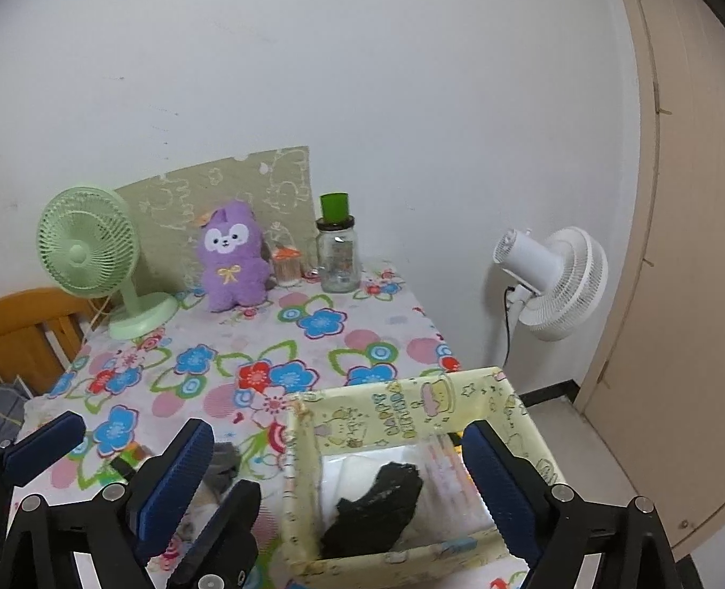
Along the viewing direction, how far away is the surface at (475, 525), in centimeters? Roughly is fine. 20
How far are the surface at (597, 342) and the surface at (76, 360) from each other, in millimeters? 1665
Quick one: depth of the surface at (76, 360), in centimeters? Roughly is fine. 47
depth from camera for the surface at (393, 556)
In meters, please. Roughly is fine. 0.14
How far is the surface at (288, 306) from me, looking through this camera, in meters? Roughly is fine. 0.60
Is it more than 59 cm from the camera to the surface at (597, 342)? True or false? True.
